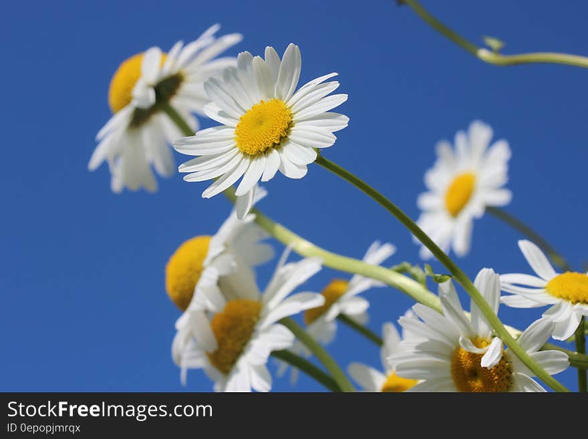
Which is larger when measured along its greatest length, the yellow pollen disc near (233,331) or the white petaled flower near (212,273)? The white petaled flower
